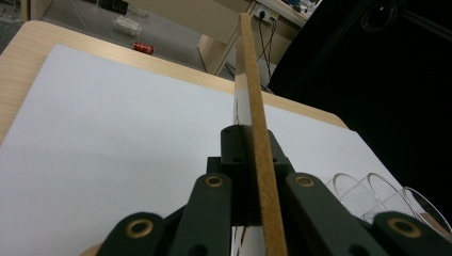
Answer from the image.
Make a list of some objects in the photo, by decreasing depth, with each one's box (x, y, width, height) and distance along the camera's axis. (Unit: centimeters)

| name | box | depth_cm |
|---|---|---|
| clear plastic container | [112, 16, 30, 20] | 175.4 |
| red can | [133, 42, 21, 12] | 169.5 |
| white power outlet | [255, 4, 24, 19] | 161.0 |
| clear plastic cup | [325, 173, 56, 46] | 27.0 |
| white paper sheet | [0, 45, 400, 211] | 23.2 |

